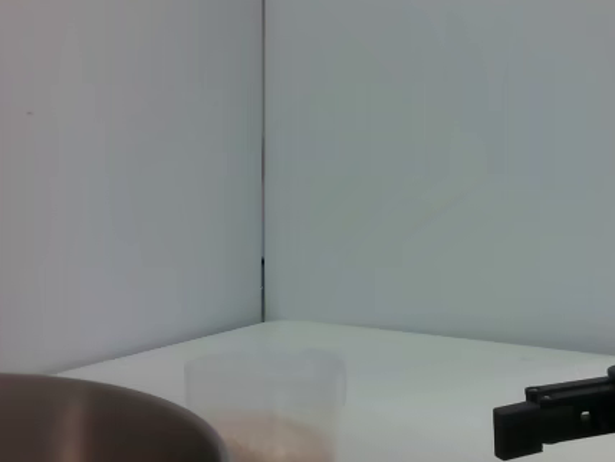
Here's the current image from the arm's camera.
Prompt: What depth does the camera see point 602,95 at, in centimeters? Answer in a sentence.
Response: Point 602,95 appears at a camera distance of 76.2 centimeters.

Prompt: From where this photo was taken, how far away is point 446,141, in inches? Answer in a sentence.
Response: Point 446,141 has a depth from the camera of 33.0 inches.

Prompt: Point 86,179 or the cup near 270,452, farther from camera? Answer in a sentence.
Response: Of the two, point 86,179 and the cup near 270,452, the farther is point 86,179.

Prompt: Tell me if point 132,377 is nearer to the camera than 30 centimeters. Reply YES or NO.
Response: NO

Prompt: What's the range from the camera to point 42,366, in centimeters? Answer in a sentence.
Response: The z-distance from the camera to point 42,366 is 70.3 centimeters.

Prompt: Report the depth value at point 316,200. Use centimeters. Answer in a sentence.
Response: Seen from the camera, point 316,200 lies at a depth of 92.1 centimeters.

